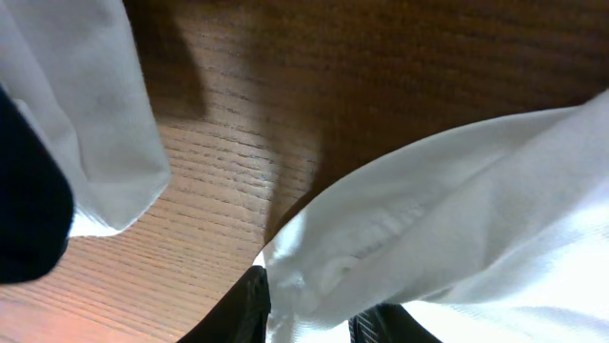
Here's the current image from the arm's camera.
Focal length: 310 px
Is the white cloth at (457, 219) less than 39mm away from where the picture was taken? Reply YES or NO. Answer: NO
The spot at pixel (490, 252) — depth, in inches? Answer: 2.9in
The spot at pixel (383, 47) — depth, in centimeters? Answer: 6.1cm
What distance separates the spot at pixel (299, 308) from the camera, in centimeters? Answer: 9.6cm
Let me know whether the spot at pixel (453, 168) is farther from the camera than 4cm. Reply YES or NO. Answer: YES
